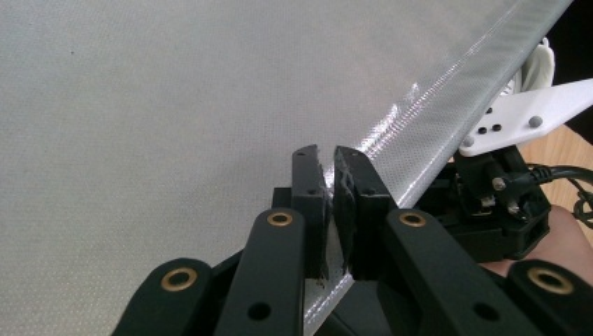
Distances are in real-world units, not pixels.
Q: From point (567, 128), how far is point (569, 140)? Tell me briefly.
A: Looks like 2.4 centimetres.
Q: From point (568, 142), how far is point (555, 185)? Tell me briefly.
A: Looks like 9.2 centimetres.
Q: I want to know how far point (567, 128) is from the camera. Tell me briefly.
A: Roughly 45.9 centimetres.
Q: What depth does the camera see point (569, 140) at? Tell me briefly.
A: The camera is 44.8 centimetres from point (569, 140).
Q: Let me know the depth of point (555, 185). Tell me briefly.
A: 40.4 centimetres from the camera.
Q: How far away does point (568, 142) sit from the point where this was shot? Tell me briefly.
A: 44.6 centimetres or so.
